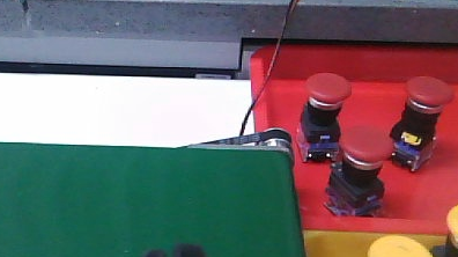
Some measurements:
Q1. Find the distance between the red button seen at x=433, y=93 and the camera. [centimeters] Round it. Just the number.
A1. 46

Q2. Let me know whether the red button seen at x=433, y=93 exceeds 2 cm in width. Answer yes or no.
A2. yes

